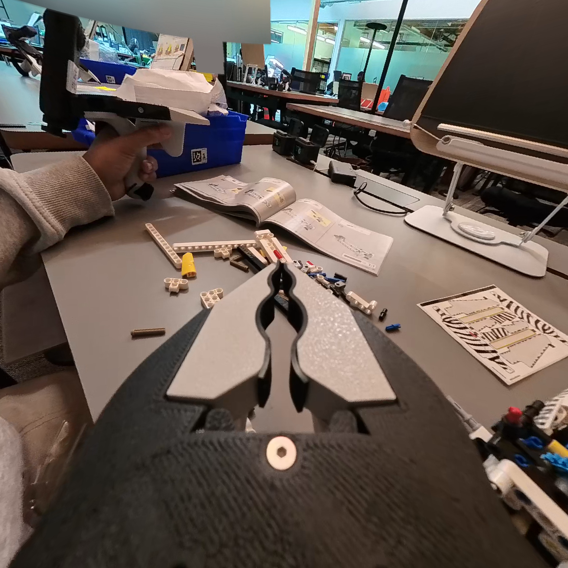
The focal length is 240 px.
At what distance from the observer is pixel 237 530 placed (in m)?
0.040

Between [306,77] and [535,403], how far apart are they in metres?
3.751

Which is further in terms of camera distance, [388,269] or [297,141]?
[297,141]

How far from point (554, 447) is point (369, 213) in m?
0.423

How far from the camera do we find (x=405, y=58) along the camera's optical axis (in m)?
4.820

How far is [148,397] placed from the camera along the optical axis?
64 millimetres

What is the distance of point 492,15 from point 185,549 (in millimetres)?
603

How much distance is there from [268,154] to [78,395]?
2.341 feet

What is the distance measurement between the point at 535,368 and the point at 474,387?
3.17 inches

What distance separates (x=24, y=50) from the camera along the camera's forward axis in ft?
3.399

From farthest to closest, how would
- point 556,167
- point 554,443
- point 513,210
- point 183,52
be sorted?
1. point 513,210
2. point 183,52
3. point 556,167
4. point 554,443

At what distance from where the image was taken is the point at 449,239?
425mm

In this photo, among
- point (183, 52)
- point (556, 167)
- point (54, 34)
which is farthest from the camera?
point (183, 52)

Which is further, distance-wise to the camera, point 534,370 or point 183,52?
point 183,52

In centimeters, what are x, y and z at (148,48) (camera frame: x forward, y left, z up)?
(412.2, 231.1, 400.5)

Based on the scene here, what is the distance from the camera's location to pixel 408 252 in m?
0.380

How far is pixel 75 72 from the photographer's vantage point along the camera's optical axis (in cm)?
28.2

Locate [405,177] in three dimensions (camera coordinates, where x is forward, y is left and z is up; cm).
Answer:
(192.3, -95.4, 84.3)

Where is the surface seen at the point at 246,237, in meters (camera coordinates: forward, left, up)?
(0.348, 0.055, 0.068)

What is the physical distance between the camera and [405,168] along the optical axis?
188.5 cm

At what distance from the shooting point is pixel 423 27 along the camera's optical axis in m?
4.770

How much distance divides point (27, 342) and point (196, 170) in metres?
0.750

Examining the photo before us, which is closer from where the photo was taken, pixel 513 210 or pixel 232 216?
pixel 232 216
